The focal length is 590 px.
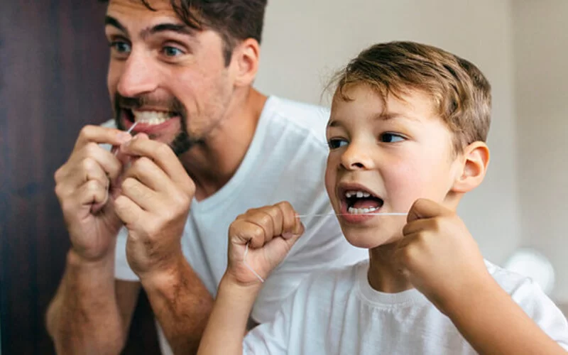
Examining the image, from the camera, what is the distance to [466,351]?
2.06ft

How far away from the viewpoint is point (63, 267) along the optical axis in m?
1.02

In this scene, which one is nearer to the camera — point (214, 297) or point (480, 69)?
point (480, 69)

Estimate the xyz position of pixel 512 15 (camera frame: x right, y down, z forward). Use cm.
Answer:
(30, -21, 78)

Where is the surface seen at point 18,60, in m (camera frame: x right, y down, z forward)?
(-0.45, -0.20, 1.00)

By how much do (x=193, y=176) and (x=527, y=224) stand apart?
1.89ft

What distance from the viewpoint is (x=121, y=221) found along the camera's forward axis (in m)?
0.98

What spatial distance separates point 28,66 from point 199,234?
408 mm

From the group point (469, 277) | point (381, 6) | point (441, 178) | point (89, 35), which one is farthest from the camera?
point (89, 35)

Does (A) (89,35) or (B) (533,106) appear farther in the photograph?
(A) (89,35)

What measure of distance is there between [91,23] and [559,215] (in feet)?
2.66

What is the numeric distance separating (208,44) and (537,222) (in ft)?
1.90

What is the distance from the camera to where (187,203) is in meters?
0.89

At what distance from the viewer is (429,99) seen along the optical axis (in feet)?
2.11

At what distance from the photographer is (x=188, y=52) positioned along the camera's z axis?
38.6 inches

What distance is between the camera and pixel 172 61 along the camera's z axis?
0.98 meters

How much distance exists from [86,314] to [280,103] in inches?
18.9

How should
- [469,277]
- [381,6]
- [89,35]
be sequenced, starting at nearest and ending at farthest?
[469,277]
[381,6]
[89,35]

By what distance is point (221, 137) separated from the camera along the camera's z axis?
1047mm

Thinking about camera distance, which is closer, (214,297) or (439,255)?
(439,255)

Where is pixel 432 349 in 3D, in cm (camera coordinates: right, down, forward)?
(16, 19, 65)

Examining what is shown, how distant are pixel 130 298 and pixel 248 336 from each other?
325 millimetres

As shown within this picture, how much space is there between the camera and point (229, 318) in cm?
74
